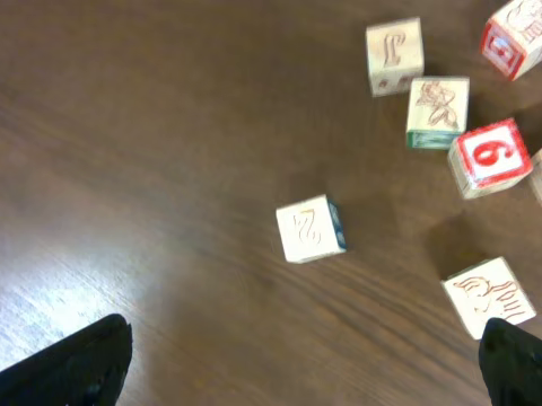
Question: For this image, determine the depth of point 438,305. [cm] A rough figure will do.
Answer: 20 cm.

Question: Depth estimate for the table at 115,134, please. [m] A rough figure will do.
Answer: 0.31 m.

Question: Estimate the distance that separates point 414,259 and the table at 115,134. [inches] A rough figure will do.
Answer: 10 in.

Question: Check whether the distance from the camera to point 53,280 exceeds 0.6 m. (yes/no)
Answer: No.

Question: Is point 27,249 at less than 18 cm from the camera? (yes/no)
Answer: No.

